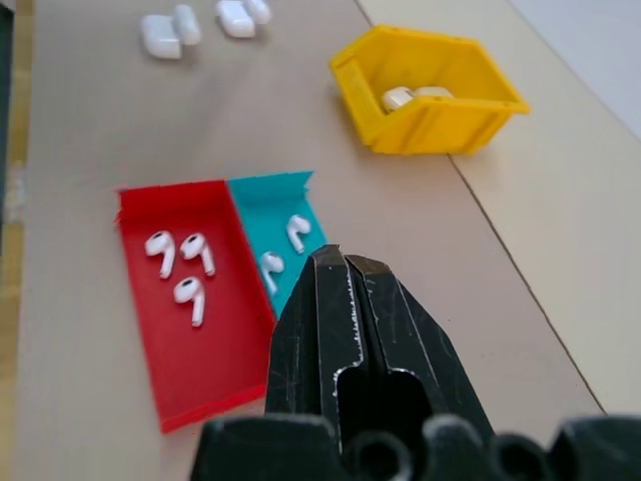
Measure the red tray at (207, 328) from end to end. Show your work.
True size ≈ 14.8 cm
Edges: (177, 184), (225, 410)
Apparent size = √((225 - 177)² + (410 - 184)²) = 231 px
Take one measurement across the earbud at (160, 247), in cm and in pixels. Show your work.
True size ≈ 2.4 cm
Edges: (153, 235), (171, 265)
Apparent size = √((171 - 153)² + (265 - 235)²) = 35 px
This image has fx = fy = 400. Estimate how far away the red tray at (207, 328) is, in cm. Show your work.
Depth = focal length × true size / apparent size = 400 × 14.8 / 231 = 25.6 cm
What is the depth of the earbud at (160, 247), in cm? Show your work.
Depth = focal length × true size / apparent size = 400 × 2.4 / 35 = 27.4 cm
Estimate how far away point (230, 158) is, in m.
0.343
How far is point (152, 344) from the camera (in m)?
0.238
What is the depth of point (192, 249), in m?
0.272
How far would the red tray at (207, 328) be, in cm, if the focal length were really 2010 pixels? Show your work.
Depth = focal length × true size / apparent size = 2010 × 14.8 / 231 = 128.8 cm
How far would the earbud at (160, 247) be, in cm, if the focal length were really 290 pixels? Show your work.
Depth = focal length × true size / apparent size = 290 × 2.4 / 35 = 19.9 cm
